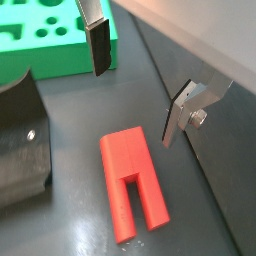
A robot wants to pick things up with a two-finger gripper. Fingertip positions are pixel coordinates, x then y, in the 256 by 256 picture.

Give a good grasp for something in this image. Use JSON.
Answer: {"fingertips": [[98, 192], [158, 171]]}

